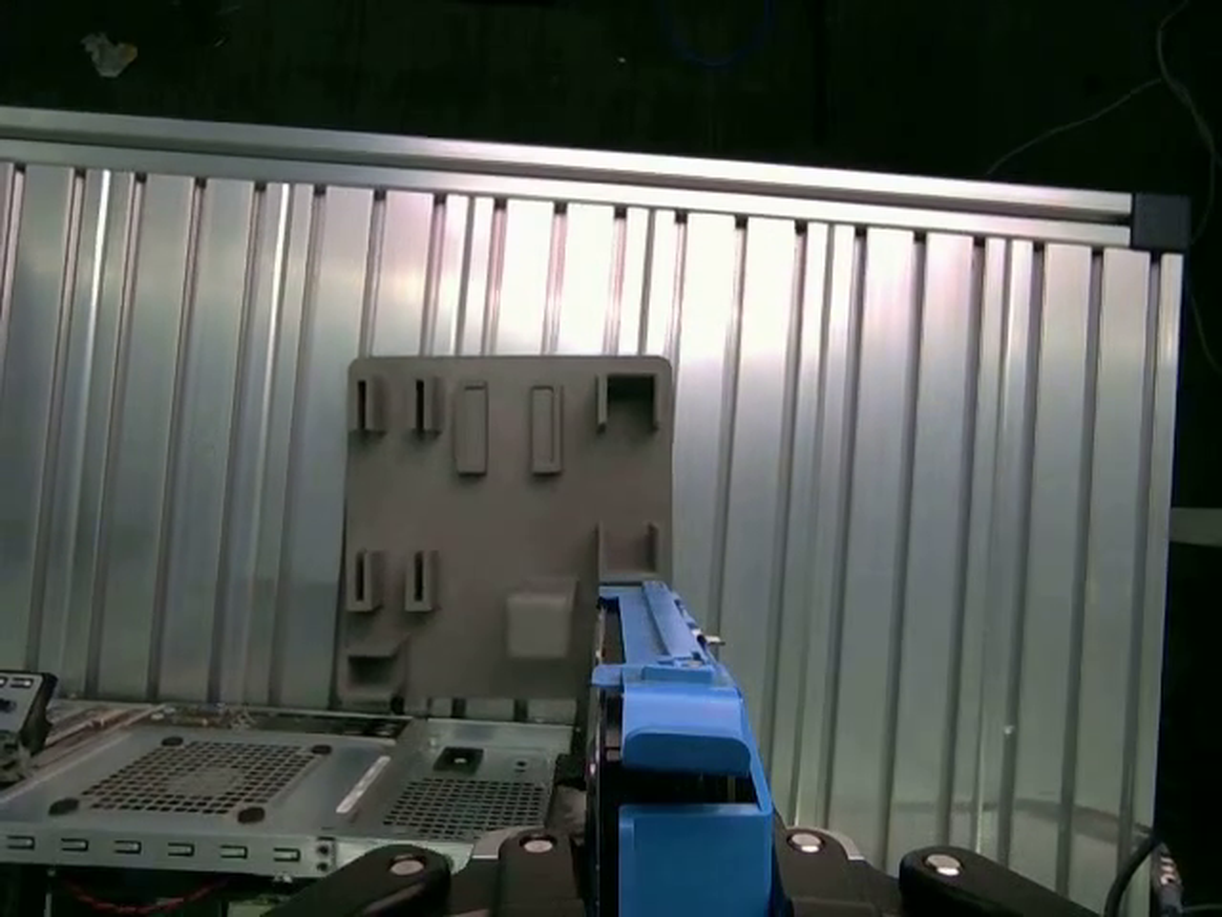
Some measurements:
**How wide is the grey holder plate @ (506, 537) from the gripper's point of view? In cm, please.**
20.6cm.

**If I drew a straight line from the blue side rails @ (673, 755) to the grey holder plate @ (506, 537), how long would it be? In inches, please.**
14.9in.

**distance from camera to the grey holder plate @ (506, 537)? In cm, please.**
47.8cm.

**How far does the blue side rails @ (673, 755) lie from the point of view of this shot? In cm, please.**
10.7cm.

